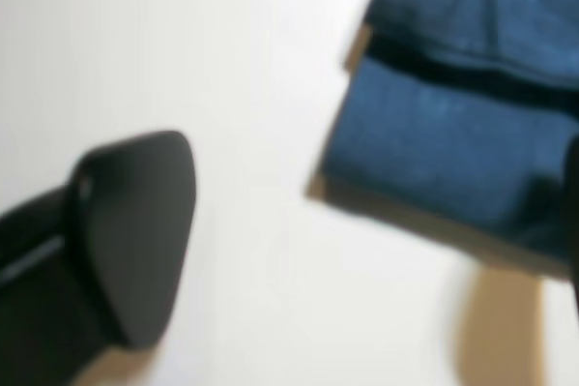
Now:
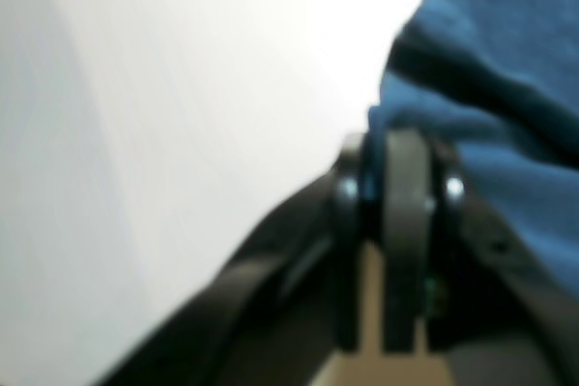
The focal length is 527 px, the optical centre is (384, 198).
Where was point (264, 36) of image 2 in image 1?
[209, 19]
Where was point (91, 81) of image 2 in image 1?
out of view
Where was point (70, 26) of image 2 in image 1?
out of view
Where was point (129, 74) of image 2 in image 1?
out of view
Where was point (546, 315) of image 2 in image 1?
on the gripper
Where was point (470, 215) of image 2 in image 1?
on the gripper
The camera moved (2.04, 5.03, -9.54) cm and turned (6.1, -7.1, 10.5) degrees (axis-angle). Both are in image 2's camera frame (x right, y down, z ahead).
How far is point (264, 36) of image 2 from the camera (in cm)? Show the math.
Match in image 1: (209, 19)
Lens distortion: small
Without the rotation = (209, 19) rotated by (-6.1, 7.1, -10.5) degrees = (260, 111)
Parallax in y = 111 - 36 = 75 px
Pixels from centre = 111 - 198 = -87 px
Depth = (focal length * move down - pixels from centre * move ahead) / parallax = (527 * 5.03 - (-87) * (-9.54)) / 75 = (2650.81 - 829.98) / 75 = 1820.83 / 75 = 24.3 cm
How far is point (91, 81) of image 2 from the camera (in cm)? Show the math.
Match in image 1: out of view, so can't triangulate
Depth by eye: about 24.1 cm
